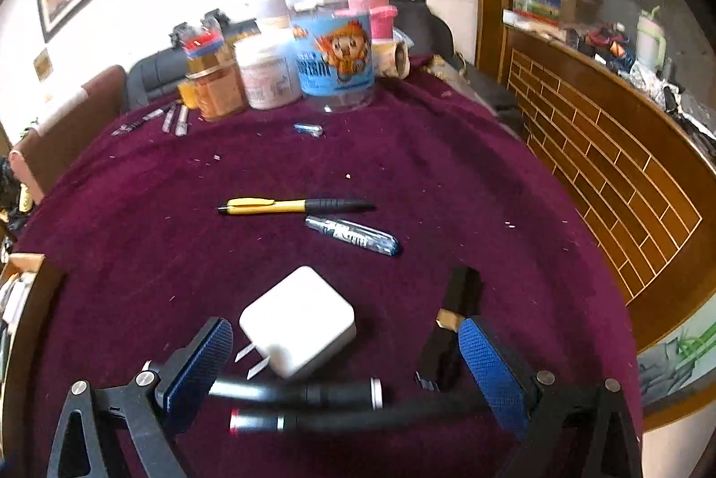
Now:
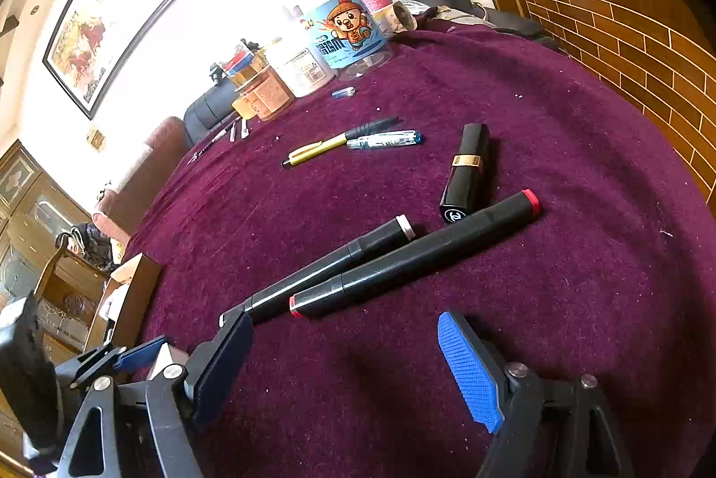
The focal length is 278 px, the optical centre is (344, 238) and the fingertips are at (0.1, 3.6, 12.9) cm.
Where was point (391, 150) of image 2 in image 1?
[360, 251]
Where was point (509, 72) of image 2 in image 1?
[504, 187]
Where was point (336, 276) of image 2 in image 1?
[288, 411]
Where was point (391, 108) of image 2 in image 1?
[363, 181]
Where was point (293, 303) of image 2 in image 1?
[234, 420]
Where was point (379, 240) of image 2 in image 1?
[345, 398]
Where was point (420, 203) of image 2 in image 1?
[387, 345]
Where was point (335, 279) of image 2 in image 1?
[287, 414]
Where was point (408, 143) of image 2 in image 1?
[381, 251]
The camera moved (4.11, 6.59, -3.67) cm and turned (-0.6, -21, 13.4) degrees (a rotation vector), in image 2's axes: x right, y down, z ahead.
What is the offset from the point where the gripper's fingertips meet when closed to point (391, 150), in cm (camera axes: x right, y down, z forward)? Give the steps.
Same point in image 1: (360, 251)
Lens distortion: small
Corrected for the turn = (360, 251) rotated by (0.6, 21, -13.4) degrees = (471, 232)
Parallax in y = 232 - 150 = 82 px
Pixels from centre = 232 - 238 = -6 px
Depth = (focal length * move down - pixels from centre * move ahead) / parallax = (278 * 6.59 - (-6) * (-3.67)) / 82 = (1832.02 - 22.02) / 82 = 1810 / 82 = 22.1 cm
Right of the camera ~ 4.0 cm
Down from the camera ~ -7.4 cm
From the fingertips = (right, down, depth) - fingertips = (4.0, -7.4, 22.1) - (0.1, 3.6, 12.9) = (3.9, -11.0, 9.2) cm
Would closing now pinch that exact spot? no
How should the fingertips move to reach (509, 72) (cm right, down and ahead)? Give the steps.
Same point in image 1: (504, 187)
Lens distortion: too large to triangulate
Depth by eye ~ 17.9 cm
Right of the camera ~ 14.6 cm
Down from the camera ~ -14.5 cm
From the fingertips = (right, down, depth) - fingertips = (14.6, -14.5, 17.9) - (0.1, 3.6, 12.9) = (14.5, -18.1, 5.0) cm
Would closing now pinch that exact spot? no
